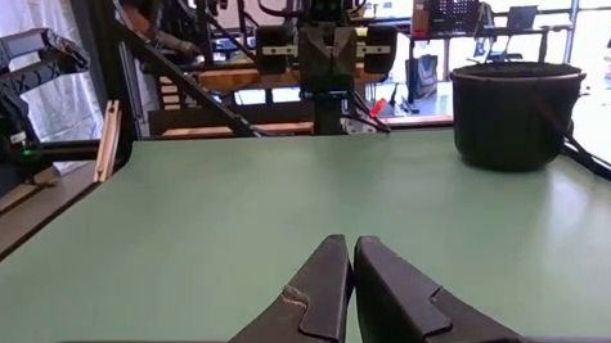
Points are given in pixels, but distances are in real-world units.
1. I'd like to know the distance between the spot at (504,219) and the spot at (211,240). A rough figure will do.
13 inches
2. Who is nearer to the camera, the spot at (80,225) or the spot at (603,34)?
the spot at (80,225)
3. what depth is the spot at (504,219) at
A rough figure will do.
18 inches
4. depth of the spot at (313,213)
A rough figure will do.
20 inches
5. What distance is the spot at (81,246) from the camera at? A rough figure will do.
19 inches
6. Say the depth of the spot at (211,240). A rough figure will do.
18 inches
